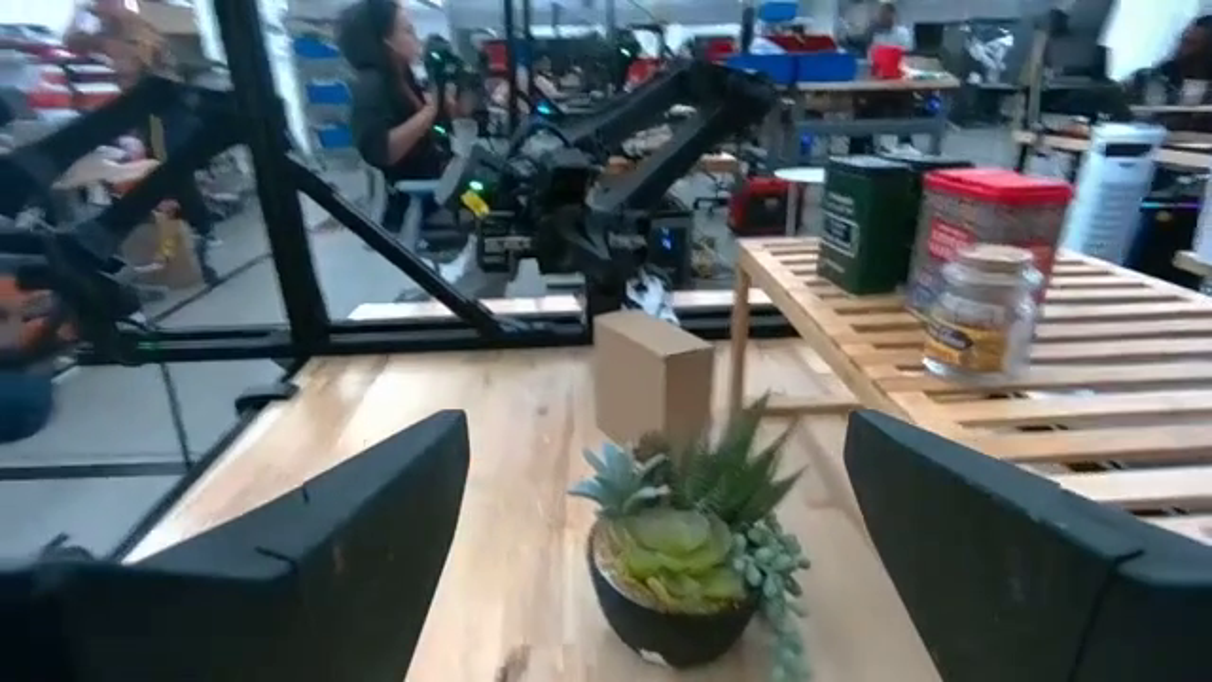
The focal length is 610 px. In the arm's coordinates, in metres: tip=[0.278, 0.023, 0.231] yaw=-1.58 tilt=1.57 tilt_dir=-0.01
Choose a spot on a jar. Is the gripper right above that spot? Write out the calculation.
Jar: pixel (978, 309)
Going straight down, the gripper lands: below the picture
Gap right in the picture ≈ 0.155 m
Gap up in the picture ≈ 0.162 m
Picture right, in the arm's axes = (cos(yaw), sin(yaw)) = (cos(-1.58), sin(-1.58)) = (-0.009, -1.000)
Picture up, in the arm's axes = (-sin(yaw), cos(yaw)) = (1.000, -0.009)
Move = gap right * picture right + gap up * picture up = 0.155 * (-0.009, -1.000) + 0.162 * (1.000, -0.009) = (0.161, -0.156) m
Target = tip + move = (0.278, 0.023) + (0.161, -0.156) = (0.439, -0.133) m
Distance to move = sqrt(0.161^2 + (-0.156)^2) = 0.224 m
Lined up (within 0.02 m)? 0.224 >= 0.02, so no
